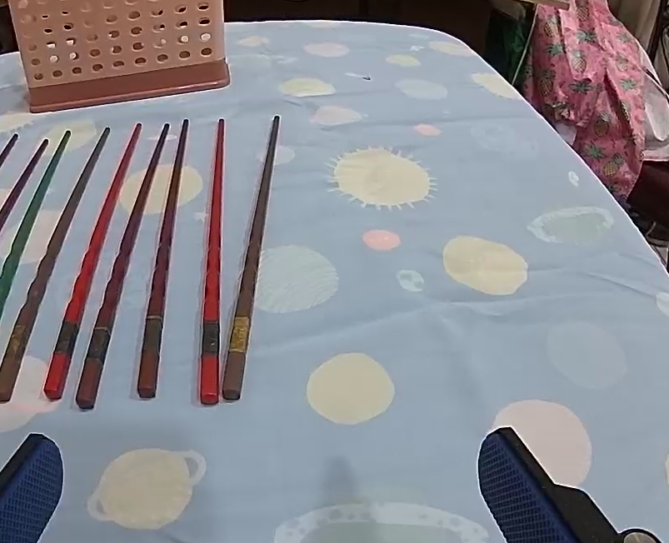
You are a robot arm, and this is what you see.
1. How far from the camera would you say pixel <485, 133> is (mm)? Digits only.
382
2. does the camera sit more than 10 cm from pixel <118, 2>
yes
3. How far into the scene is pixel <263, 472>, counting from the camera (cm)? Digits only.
17.6
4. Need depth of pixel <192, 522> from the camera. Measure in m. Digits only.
0.159
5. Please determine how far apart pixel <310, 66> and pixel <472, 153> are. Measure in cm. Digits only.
19.6
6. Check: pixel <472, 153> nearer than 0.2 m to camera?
no
